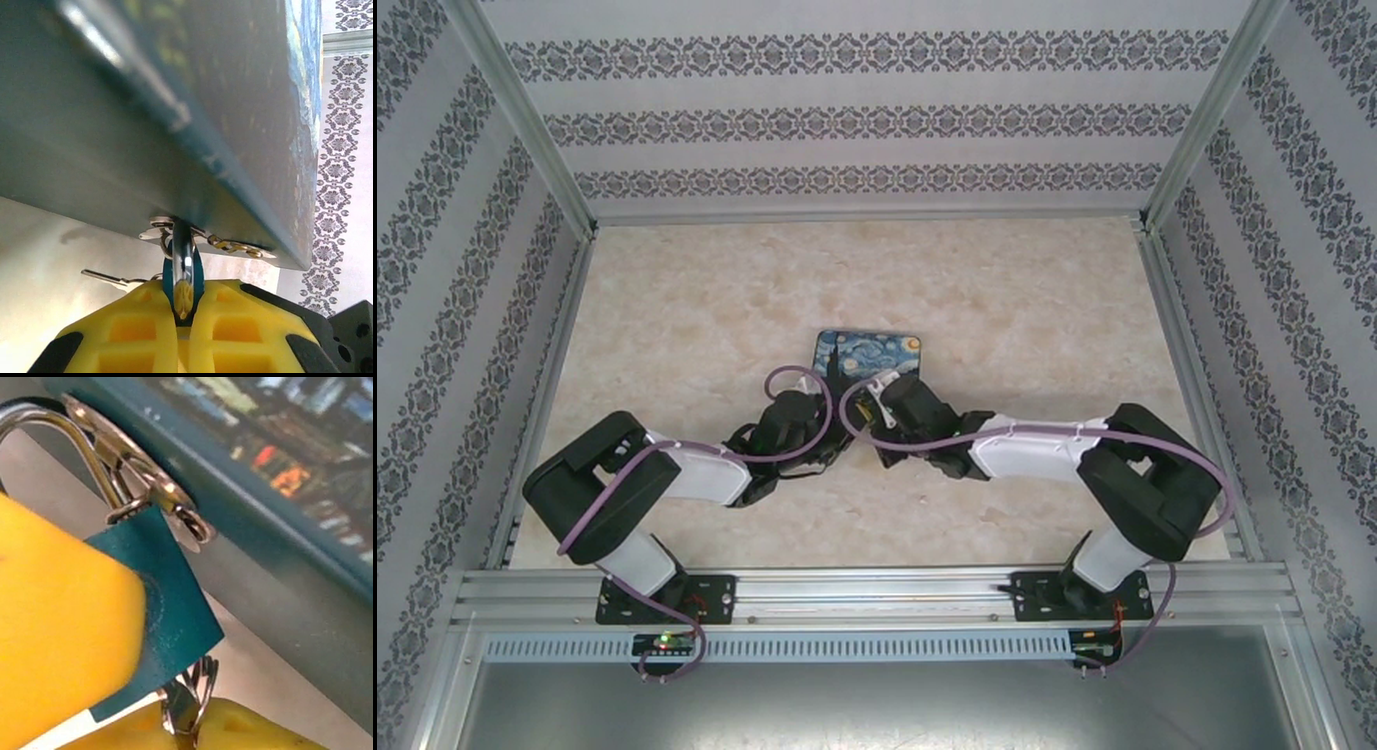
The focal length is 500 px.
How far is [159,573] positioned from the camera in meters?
0.08

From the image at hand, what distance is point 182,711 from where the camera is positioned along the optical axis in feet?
0.28

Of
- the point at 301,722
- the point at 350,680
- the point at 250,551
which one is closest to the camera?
the point at 250,551

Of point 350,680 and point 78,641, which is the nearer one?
point 78,641

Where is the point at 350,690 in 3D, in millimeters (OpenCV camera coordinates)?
(33, 25, 101)

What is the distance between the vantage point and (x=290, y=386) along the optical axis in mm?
61

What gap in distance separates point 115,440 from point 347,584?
3.7cm

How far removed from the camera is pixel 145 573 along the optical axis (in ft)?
0.25

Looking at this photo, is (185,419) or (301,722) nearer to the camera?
(185,419)

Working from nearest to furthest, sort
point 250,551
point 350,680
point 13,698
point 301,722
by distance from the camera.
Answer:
point 13,698, point 250,551, point 350,680, point 301,722

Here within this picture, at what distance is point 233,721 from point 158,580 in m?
0.03

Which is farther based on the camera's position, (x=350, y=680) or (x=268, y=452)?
(x=350, y=680)

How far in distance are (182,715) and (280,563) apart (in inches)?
1.30

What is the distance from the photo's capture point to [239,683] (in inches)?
5.10

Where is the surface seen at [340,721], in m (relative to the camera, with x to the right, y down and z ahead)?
(0.038, 0.039, 0.125)

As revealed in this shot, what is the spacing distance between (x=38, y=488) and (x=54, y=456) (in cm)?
1.0

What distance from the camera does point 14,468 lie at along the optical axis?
14.9cm

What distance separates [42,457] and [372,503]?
0.11 metres

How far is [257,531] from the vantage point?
64 mm

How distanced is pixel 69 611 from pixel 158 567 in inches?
0.91

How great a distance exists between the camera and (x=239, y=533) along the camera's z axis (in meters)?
0.07

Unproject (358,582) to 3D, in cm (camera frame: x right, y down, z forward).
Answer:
(2.0, 0.2, 5.8)

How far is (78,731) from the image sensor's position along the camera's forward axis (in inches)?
5.17
